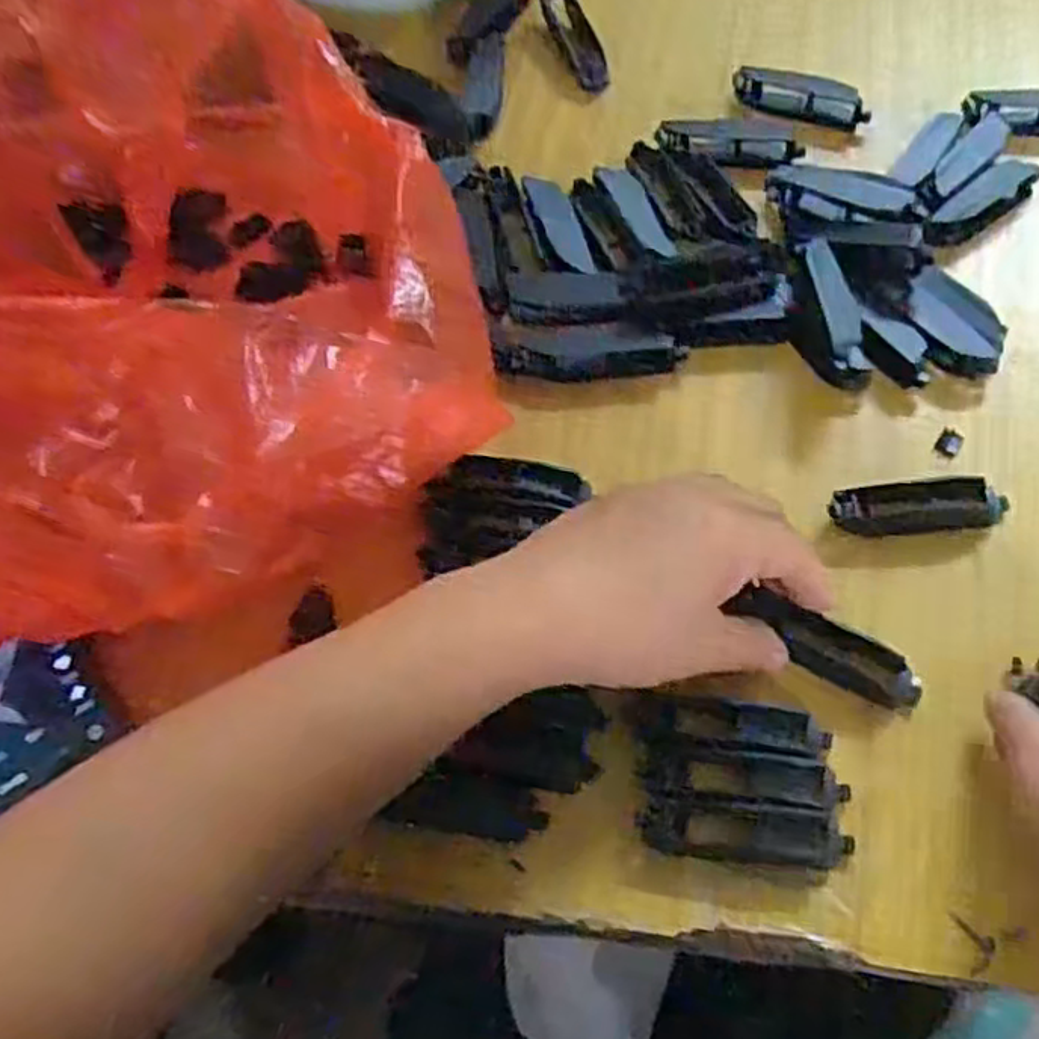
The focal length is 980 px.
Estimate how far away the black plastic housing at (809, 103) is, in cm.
52.6
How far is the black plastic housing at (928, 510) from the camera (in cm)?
40.6
